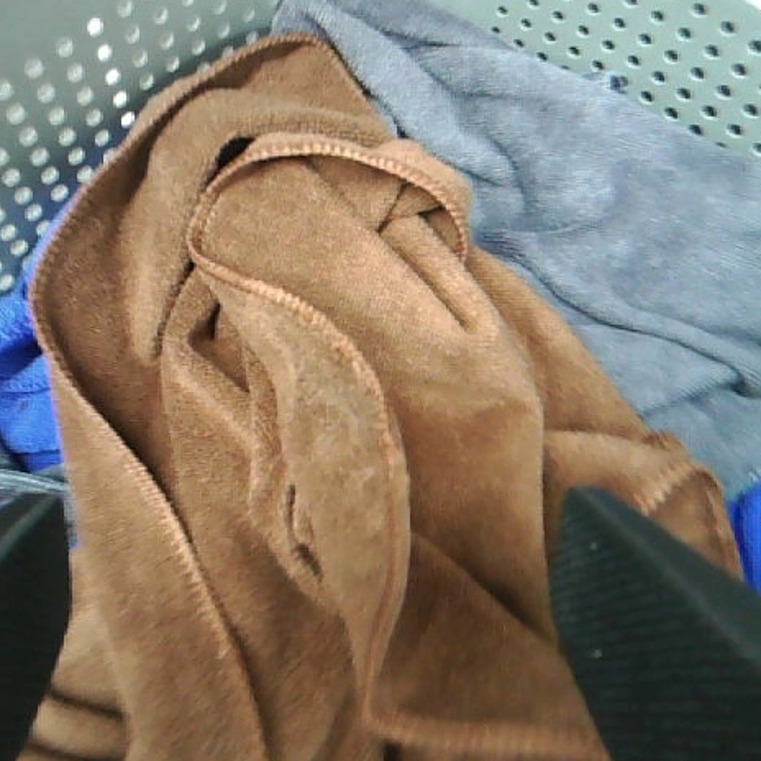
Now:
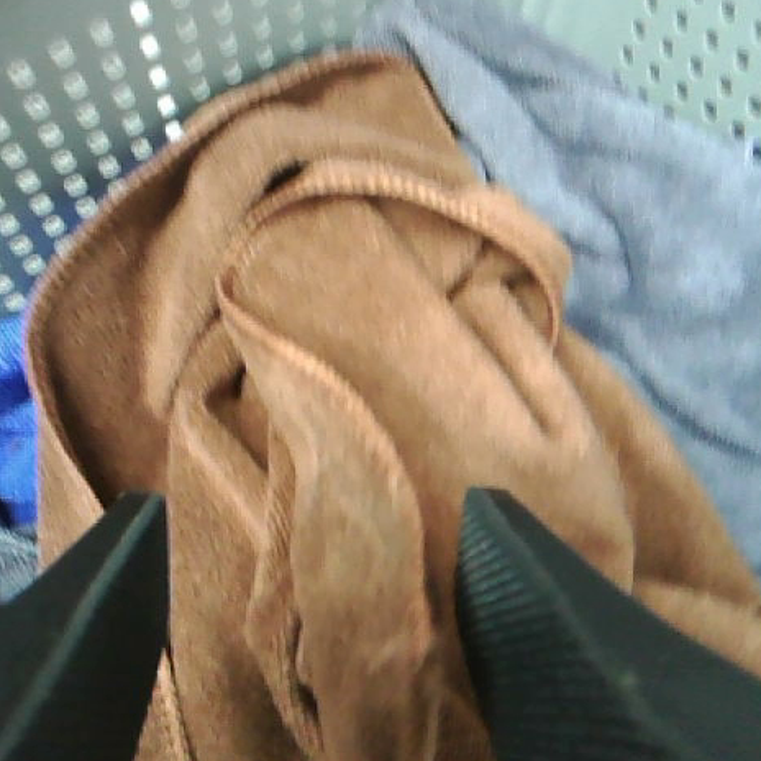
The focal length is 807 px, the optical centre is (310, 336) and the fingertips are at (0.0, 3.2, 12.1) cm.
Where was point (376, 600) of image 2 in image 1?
[355, 458]
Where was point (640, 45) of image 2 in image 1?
[512, 4]
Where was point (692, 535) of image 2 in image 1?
[591, 395]
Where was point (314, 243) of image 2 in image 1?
[264, 201]
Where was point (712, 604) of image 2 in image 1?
[606, 440]
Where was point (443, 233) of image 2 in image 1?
[367, 180]
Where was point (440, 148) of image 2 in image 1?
[357, 110]
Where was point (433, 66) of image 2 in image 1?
[342, 41]
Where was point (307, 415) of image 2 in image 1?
[281, 334]
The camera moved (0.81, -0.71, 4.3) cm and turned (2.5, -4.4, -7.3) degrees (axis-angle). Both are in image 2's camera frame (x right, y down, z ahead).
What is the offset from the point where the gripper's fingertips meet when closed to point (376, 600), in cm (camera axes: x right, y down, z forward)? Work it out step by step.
In image 1: (355, 458)
Lens distortion: small
With the camera's turn undone = (355, 458) rotated by (-2.5, 4.4, 7.3) degrees = (400, 504)
Shift in y = 504 − 600 = -96 px
Pixels from centre = 504 − 336 = 168 px
Depth = (focal length × move down − pixels from centre × move ahead) / shift = (807 × (-0.71) − 168 × 4.3) / (-96) = (-572.97 − 722.4) / (-96) = -1295.37 / (-96) = 13.5 cm
Right of the camera = (x − centre x) × depth / focal length = (376 − 310) × 13.5 / 807 = 1.1 cm
Down from the camera = (y − centre y) × depth / focal length = (600 − 336) × 13.5 / 807 = 4.4 cm
Offset = (right, down, depth) − fingertips = (1.1, 4.4, 13.5) − (0.0, 3.2, 12.1) = (1.1, 1.2, 1.4) cm
Would closing now pinch that exact spot? maybe
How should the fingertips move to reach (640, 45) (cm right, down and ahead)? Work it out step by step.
In image 1: (512, 4)
Lens distortion: small
With the camera's turn undone = (512, 4) rotated by (-2.5, 4.4, 7.3) degrees = (614, 69)
Shift in x = 614 − 640 = -26 px
Pixels from centre = 614 − 310 = 304 px
Depth = (focal length × move right − pixels from centre × move ahead) / shift = (807 × 0.81 − 304 × 4.3) / (-26) = (653.67 − 1307.2) / (-26) = -653.53 / (-26) = 25.1 cm
Right of the camera = (x − centre x) × depth / focal length = (640 − 310) × 25.1 / 807 = 10.3 cm
Down from the camera = (y − centre y) × depth / focal length = (45 − 336) × 25.1 / 807 = -9.1 cm
Offset = (right, down, depth) − fingertips = (10.3, -9.1, 25.1) − (0.0, 3.2, 12.1) = (10.3, -12.3, 13.0) cm
Would closing now pinch that exact spot? no
